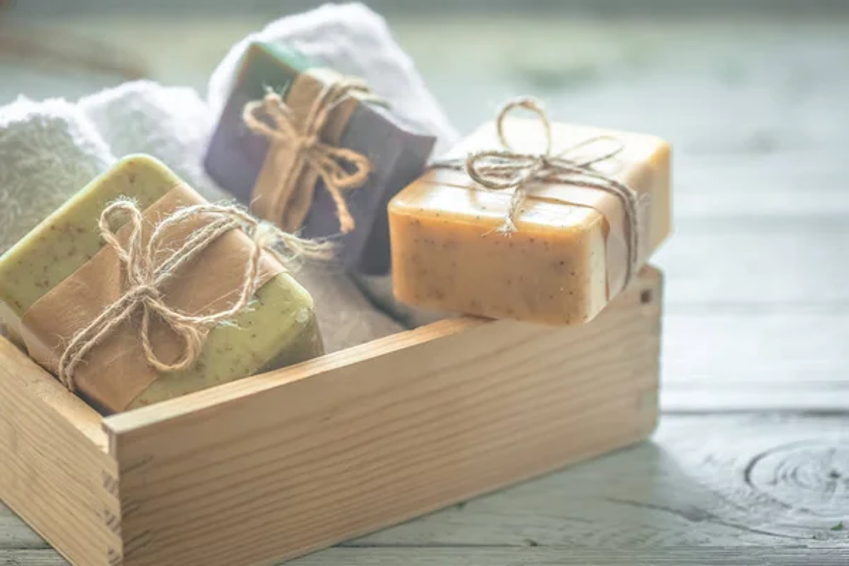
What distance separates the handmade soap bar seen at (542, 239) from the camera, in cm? 57.2
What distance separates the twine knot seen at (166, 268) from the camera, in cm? 56.6
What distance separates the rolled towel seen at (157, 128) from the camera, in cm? 66.1
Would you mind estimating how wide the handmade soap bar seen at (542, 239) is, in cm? 5.9
